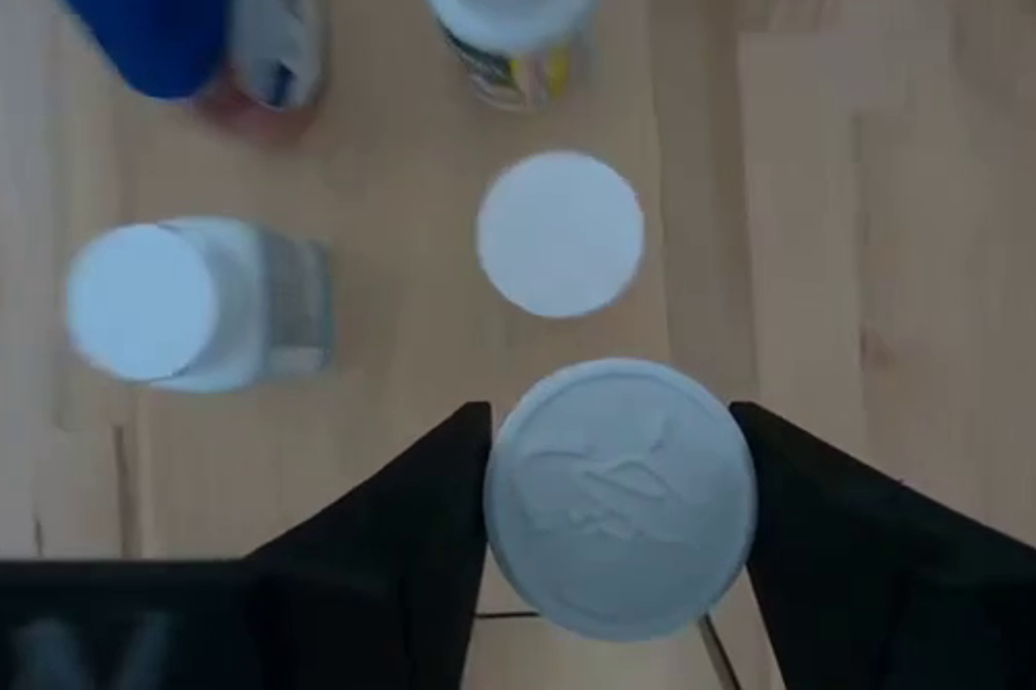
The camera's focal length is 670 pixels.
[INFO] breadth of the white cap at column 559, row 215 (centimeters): 4.4
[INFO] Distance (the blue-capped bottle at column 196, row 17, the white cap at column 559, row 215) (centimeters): 10.4
